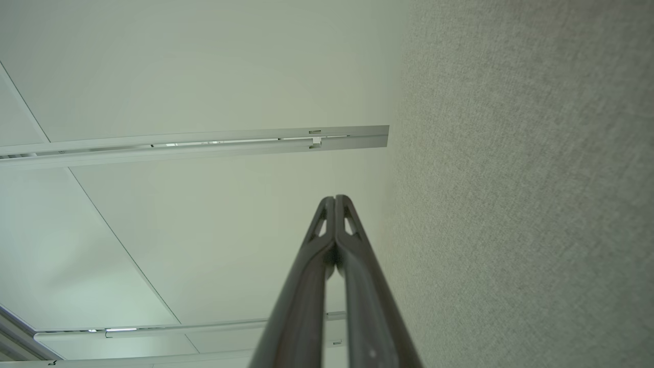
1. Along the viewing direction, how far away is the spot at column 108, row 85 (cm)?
60.2 cm
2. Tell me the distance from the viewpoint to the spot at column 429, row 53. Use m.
0.252 m
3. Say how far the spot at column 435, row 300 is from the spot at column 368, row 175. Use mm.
571 mm
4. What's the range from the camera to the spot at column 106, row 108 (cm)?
62.6 cm
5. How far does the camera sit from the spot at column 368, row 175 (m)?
0.815 m
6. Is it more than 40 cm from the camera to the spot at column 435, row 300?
Nope
